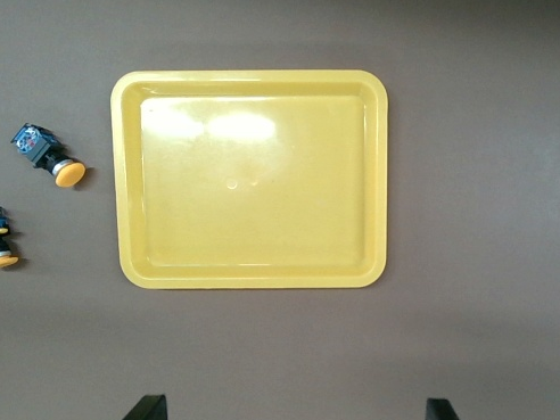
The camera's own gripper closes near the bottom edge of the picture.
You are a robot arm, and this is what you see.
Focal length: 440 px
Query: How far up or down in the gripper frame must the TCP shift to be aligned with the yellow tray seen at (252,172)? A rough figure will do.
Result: 0.11 meters up.
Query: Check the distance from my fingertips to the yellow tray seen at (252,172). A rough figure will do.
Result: Approximately 0.44 meters.
